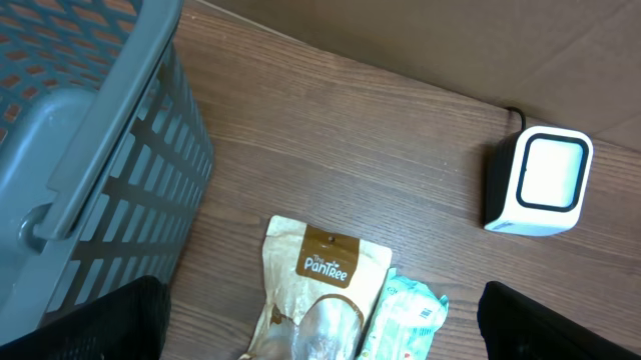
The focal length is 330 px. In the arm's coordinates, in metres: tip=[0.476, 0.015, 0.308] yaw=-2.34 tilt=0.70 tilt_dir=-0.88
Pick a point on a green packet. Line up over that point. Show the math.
Green packet: pixel (411, 313)
Where the gripper would land: (298, 270)
Offset right in the picture ≈ 0.130 m
Offset up in the picture ≈ -0.049 m
Picture right, in the arm's axes = (cos(yaw), sin(yaw)) = (cos(-2.34), sin(-2.34)) = (-0.696, -0.718)
Picture up, in the arm's axes = (-sin(yaw), cos(yaw)) = (0.718, -0.696)
Move = offset right × picture right + offset up × picture up = 0.130 × (-0.696, -0.718) + (-0.049) × (0.718, -0.696) = (-0.126, -0.059) m
Goal = tip + move = (0.476, 0.015) + (-0.126, -0.059) = (0.350, -0.044) m
Distance to move = √((-0.126)² + (-0.059)²) = 0.139 m
Lined up already (within 0.02 m)? 0.139 ≥ 0.02, so no
